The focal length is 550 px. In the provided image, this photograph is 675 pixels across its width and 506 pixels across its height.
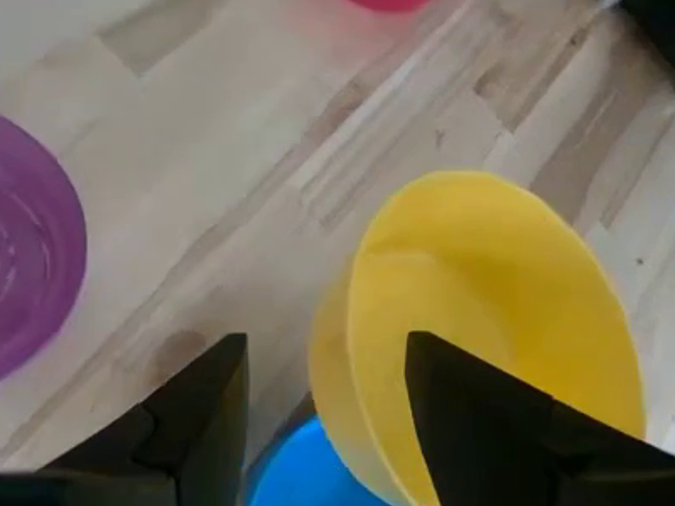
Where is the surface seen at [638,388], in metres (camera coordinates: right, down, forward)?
(0.101, 0.046, 0.195)

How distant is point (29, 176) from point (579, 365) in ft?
0.787

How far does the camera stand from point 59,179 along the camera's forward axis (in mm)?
216

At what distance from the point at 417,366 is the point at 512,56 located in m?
0.363

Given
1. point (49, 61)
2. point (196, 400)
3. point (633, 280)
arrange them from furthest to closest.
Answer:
1. point (633, 280)
2. point (49, 61)
3. point (196, 400)

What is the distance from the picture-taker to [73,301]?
0.759 feet

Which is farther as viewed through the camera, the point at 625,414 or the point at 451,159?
the point at 451,159

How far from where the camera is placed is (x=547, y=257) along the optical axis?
20.7 cm

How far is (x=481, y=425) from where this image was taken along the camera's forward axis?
0.253ft

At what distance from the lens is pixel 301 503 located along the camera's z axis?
277mm

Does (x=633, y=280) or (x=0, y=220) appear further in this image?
(x=633, y=280)

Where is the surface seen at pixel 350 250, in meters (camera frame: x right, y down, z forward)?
(0.007, -0.001, 0.320)

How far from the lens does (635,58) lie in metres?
0.466

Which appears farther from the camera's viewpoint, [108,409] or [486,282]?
[108,409]

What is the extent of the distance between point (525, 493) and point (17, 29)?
30.3 centimetres

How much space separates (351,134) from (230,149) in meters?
0.077

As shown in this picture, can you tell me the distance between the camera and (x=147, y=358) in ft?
0.852

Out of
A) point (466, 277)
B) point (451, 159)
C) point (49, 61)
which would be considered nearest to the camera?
point (466, 277)

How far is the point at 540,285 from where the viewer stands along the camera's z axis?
213mm

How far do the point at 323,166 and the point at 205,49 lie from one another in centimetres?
9.3

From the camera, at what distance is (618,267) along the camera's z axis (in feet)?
1.346

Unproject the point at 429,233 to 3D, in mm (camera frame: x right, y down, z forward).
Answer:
(33, -7, 204)

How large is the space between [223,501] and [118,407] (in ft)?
0.638
